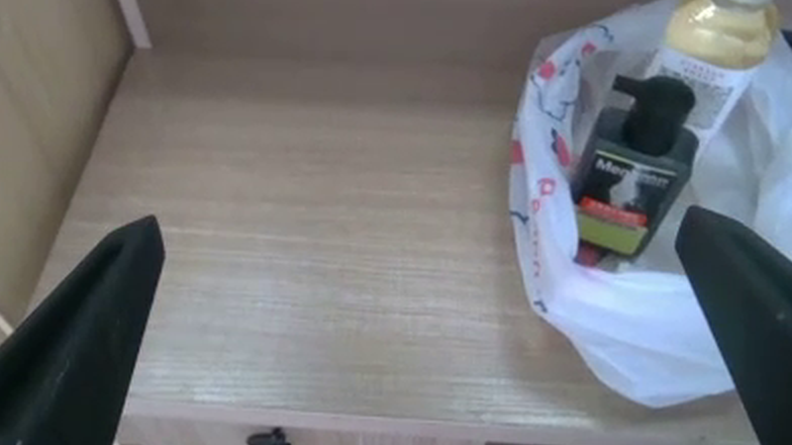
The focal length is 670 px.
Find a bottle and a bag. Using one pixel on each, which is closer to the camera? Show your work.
Bottle: at (635, 158), depth ~ 40.7 cm
Bag: at (627, 312), depth ~ 36.8 cm
Depths: 36.8 < 40.7
Closer to the camera: bag
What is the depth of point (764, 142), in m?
0.511
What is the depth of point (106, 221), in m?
0.495
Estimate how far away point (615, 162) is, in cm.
41.6
